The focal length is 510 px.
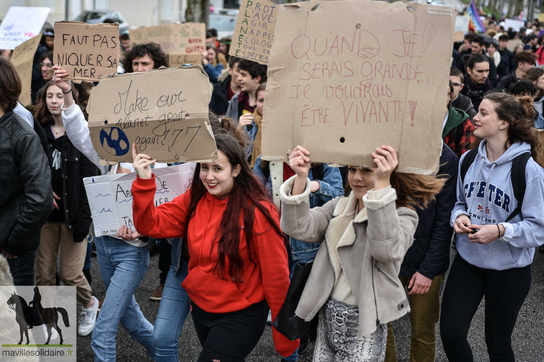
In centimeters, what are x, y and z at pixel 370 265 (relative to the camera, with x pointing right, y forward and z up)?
(43, 220, -37)

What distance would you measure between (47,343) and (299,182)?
8.34ft

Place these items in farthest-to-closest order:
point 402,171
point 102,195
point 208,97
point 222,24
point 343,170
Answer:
point 222,24 > point 343,170 > point 102,195 > point 208,97 > point 402,171

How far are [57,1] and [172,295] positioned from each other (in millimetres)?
22228

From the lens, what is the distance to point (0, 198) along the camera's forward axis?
119 inches

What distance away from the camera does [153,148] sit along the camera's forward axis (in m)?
2.70

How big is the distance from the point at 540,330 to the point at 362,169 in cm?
311

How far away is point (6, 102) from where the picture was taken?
307cm

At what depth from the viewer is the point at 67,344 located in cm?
378

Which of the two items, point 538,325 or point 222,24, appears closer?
point 538,325

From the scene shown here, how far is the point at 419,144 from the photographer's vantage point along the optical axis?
6.57 ft

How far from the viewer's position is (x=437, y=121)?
2.00m

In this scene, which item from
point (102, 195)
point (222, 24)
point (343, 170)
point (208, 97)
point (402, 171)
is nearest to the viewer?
point (402, 171)

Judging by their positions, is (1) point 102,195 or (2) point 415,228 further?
(1) point 102,195

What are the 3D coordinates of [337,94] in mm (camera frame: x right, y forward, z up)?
(272, 2111, 361)

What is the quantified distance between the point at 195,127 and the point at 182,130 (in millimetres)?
72

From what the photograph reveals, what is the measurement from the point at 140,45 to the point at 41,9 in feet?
9.68

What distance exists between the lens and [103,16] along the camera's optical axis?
69.9 feet

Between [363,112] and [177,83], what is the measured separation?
1.09 meters

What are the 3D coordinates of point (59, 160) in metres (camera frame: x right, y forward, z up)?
(-1.69, 4.03, 0.17)

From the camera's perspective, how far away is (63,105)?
3.29 metres

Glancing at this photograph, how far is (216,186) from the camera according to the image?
2.73 meters

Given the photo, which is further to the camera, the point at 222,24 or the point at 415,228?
the point at 222,24
